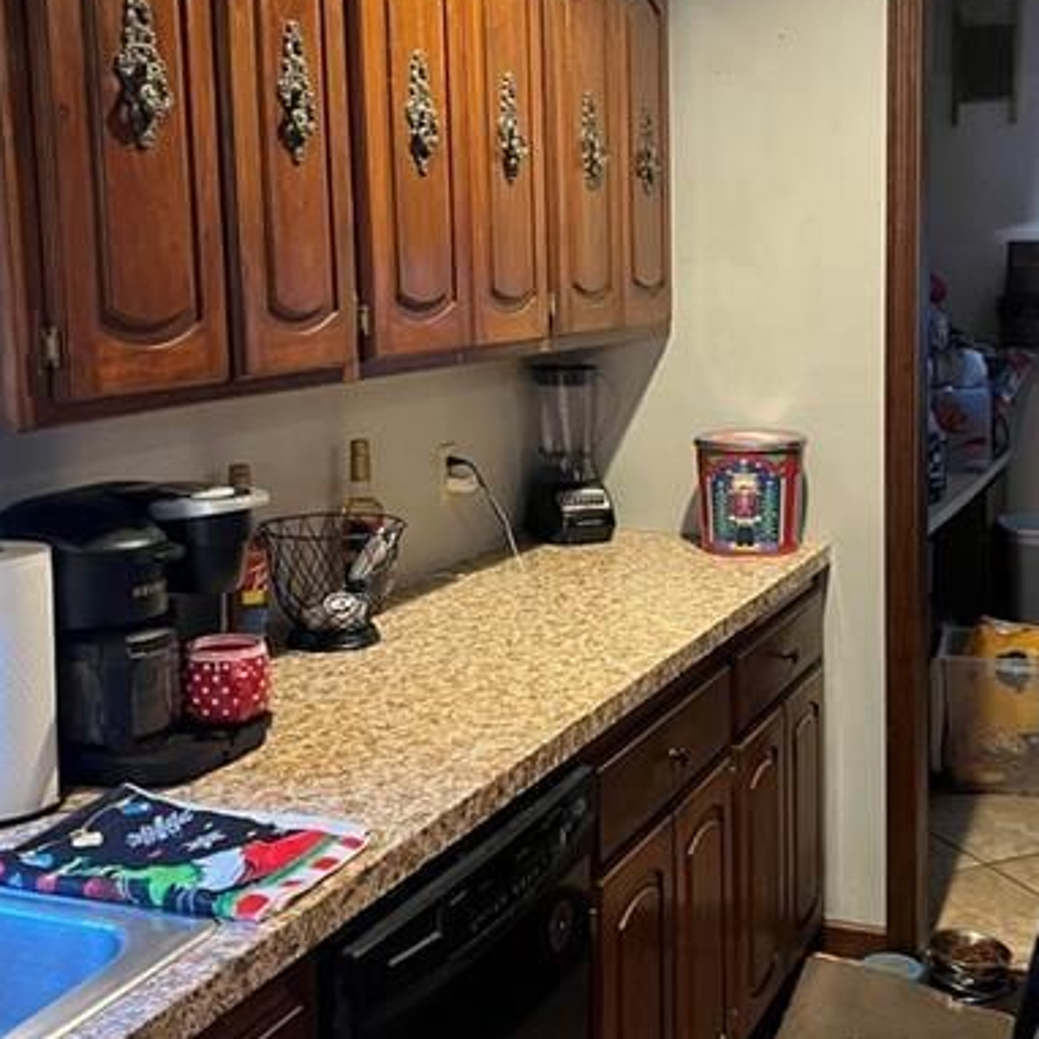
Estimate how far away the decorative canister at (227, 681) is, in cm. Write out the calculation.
Endpoints: (227, 633), (227, 727)
True span ≈ 11.4 cm
Apparent span = 727 - 633 = 94 px
Focal length ≈ 1570 px
Depth = focal length · true span / apparent span = 1570 · 11.4 / 94 = 190.4 cm
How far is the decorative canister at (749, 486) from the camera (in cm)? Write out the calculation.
Endpoints: (749, 429), (749, 556)
True span ≈ 25.0 cm
Apparent span = 556 - 429 = 127 px
Depth = focal length · true span / apparent span = 1570 · 25.0 / 127 = 309.1 cm
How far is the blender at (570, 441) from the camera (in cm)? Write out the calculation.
Endpoints: (571, 361), (570, 544)
True span ≈ 38.0 cm
Apparent span = √((571 - 570)² + (544 - 361)²) = 183 px
Depth = focal length · true span / apparent span = 1570 · 38.0 / 183 = 326.0 cm
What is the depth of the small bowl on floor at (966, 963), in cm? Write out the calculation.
Endpoints: (924, 975), (1020, 975)
True span ≈ 19.8 cm
Apparent span = 1020 - 924 = 96 px
Depth = focal length · true span / apparent span = 1570 · 19.8 / 96 = 323.8 cm
